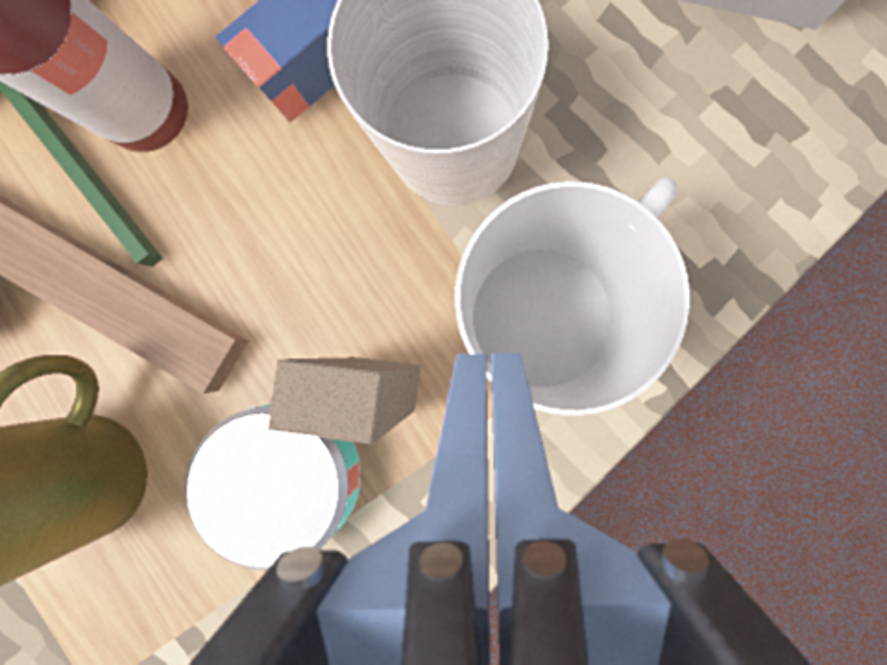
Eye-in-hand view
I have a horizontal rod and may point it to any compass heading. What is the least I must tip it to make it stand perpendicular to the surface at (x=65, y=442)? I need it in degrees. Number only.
0
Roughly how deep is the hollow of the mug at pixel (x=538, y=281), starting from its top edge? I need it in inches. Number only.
4.3
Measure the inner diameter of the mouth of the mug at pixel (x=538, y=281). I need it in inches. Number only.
3.3
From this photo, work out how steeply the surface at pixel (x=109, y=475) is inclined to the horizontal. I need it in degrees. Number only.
89
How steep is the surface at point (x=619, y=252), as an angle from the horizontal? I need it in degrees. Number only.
89
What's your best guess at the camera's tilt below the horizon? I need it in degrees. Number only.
84
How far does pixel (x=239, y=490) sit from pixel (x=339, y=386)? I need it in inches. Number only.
4.6
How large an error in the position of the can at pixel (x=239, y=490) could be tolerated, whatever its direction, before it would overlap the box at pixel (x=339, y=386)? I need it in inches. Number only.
0.4
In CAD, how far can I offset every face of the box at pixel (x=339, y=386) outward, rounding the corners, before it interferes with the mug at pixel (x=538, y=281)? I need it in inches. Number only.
1.3
